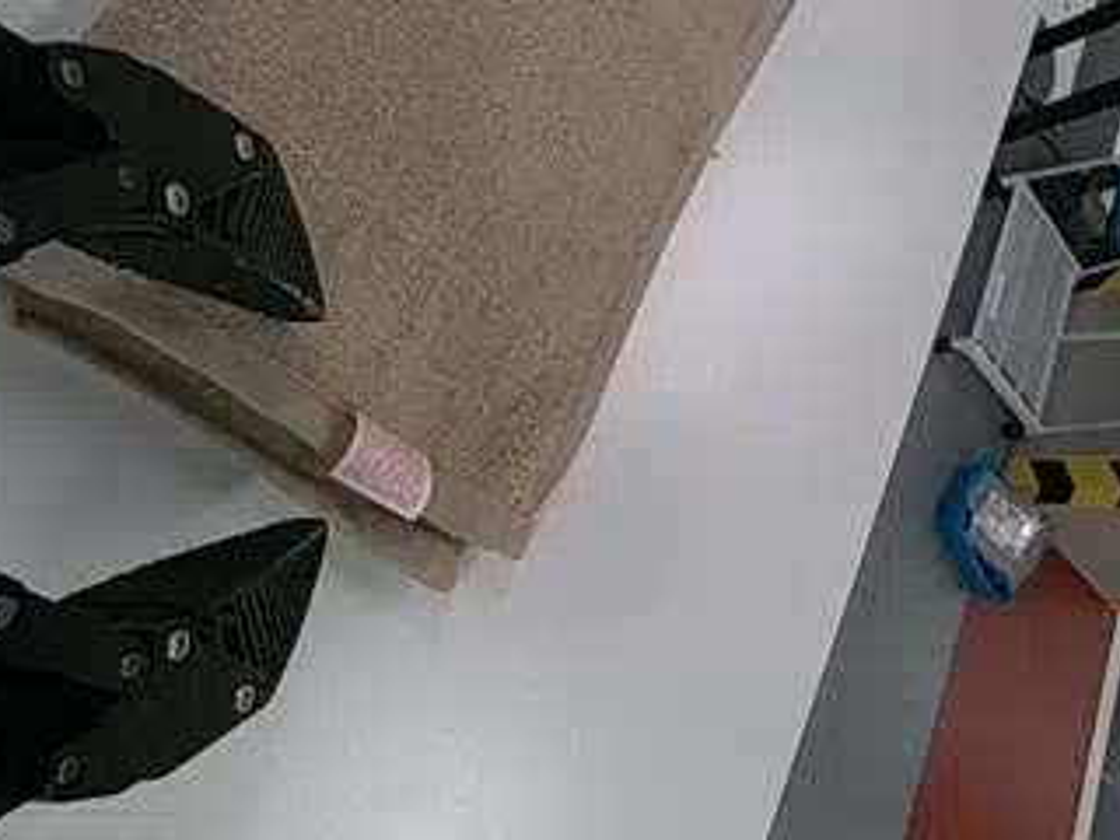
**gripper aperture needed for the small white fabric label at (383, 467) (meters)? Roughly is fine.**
0.02

